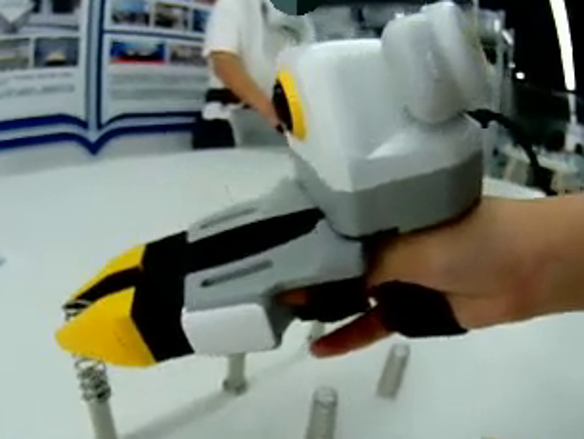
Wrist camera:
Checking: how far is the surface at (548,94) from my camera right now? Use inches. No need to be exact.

About 169 in

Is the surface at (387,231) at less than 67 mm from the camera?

Nope

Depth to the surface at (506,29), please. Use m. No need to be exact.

About 3.01 m

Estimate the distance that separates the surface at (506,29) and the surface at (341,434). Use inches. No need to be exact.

About 152 in

